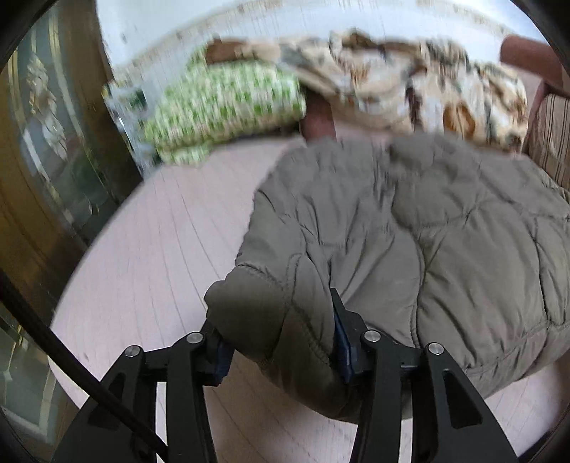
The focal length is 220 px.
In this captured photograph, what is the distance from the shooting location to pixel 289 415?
0.140 meters

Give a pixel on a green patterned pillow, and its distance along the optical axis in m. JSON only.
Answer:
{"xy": [221, 107], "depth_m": 0.476}

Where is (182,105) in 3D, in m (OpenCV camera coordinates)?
(-0.293, -0.381, 0.502)

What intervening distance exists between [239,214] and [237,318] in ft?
0.964

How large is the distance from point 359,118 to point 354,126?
0.036 meters

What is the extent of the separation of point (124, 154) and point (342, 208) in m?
1.045

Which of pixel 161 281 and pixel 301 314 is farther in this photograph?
pixel 161 281

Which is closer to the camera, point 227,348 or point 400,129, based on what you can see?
point 227,348

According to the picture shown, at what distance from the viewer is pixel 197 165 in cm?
57.3

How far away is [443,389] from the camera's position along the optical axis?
0.040 meters

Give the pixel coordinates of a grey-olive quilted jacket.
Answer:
[428, 232]

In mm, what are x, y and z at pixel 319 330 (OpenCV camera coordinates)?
(14, 36, 80)

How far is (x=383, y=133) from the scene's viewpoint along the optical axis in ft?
1.674

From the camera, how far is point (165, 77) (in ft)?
2.292

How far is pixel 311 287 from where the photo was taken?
9.1 centimetres

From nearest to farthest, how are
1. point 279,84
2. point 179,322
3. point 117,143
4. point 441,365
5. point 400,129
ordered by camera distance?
point 441,365
point 179,322
point 279,84
point 400,129
point 117,143

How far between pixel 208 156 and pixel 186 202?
9.23 inches

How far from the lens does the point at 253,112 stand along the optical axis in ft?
1.559

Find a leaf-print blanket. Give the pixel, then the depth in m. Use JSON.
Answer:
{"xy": [410, 82], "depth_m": 0.410}

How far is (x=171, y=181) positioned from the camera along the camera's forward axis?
542 mm
